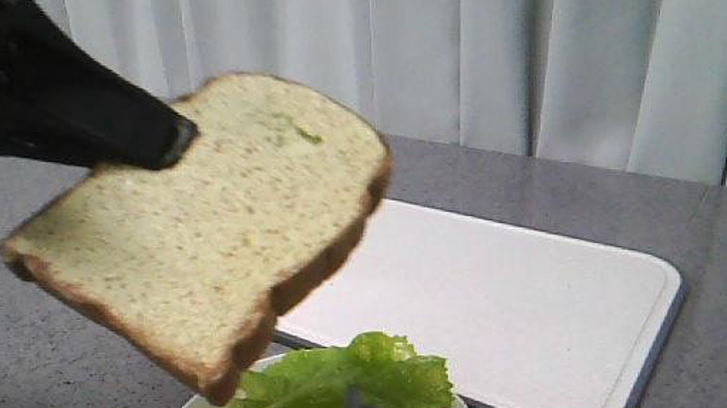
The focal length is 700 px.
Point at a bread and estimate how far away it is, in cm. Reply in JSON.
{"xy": [185, 256], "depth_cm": 26.6}
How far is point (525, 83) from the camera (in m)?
0.763
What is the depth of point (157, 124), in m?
0.290
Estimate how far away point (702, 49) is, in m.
0.654
